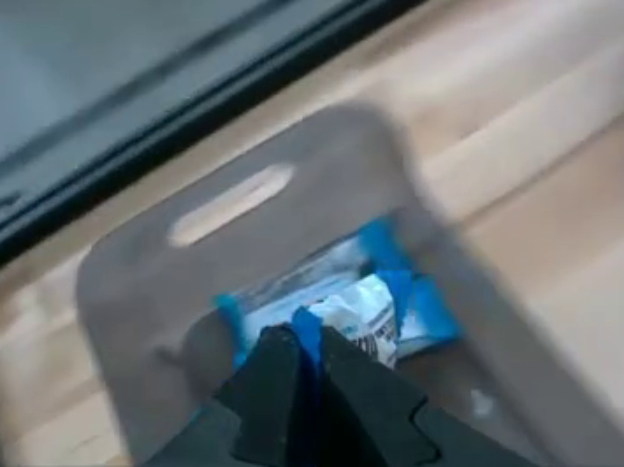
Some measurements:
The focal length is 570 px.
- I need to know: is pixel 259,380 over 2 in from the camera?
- Yes
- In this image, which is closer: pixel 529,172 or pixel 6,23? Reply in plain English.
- Pixel 529,172 is closest.
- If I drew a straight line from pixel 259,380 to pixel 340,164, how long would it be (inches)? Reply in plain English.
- About 6.4 in apart.
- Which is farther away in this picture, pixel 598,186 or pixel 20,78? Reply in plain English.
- I'd go with pixel 20,78.
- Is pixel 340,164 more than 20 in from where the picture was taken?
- No
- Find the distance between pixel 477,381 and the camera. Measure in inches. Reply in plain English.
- The camera is 9.6 in from pixel 477,381.
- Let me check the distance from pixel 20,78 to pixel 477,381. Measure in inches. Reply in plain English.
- Close to 73.5 in.
